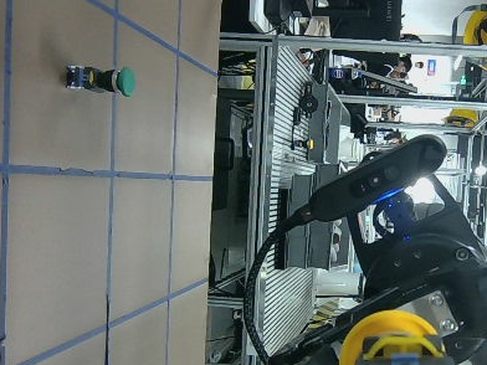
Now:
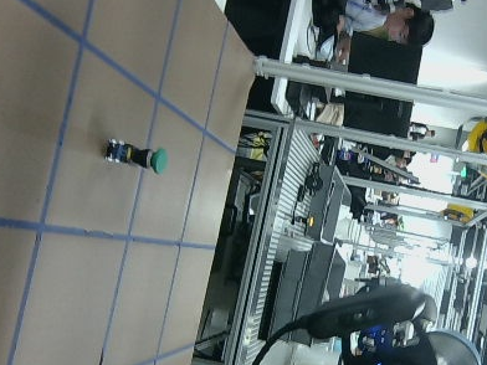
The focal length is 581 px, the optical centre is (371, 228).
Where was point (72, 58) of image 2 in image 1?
out of view
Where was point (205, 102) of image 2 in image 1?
[172, 18]
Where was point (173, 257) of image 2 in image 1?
[167, 192]
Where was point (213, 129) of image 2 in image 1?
[187, 50]
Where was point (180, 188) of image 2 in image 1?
[161, 116]
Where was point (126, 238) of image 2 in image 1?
[109, 175]
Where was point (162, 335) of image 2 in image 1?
[170, 273]
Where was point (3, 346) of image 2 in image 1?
out of view
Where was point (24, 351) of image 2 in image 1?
[16, 303]
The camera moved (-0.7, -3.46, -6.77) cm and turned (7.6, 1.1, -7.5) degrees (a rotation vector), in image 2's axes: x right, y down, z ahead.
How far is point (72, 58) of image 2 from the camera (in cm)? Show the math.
In image 1: out of view, so can't triangulate
Estimated depth ≈ 72.0 cm
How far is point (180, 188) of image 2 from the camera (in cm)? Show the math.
In image 1: (161, 116)
Lens distortion: small
Without the rotation = (161, 116) rotated by (-7.6, -1.1, 7.5) degrees = (164, 167)
Disparity in y = 167 − 188 = -21 px
Pixels from centre = 167 − 228 = -61 px
Depth = (focal length × move down − pixels from centre × move ahead) / disparity = (581 × (-3.46) − (-61) × (-6.77)) / (-21) = (-2010.26 − 412.97) / (-21) = -2423.23 / (-21) = 115.4 cm
